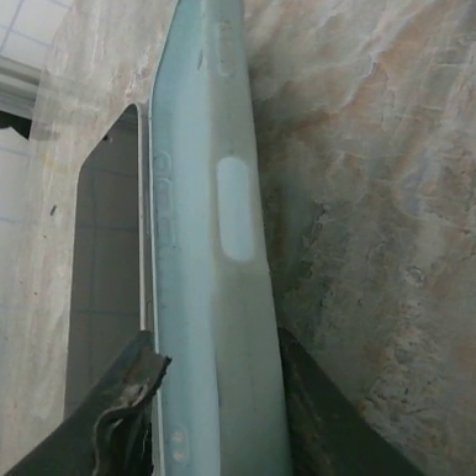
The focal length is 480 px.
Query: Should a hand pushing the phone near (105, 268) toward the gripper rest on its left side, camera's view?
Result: yes
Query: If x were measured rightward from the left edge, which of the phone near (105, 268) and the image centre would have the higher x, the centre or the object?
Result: the centre
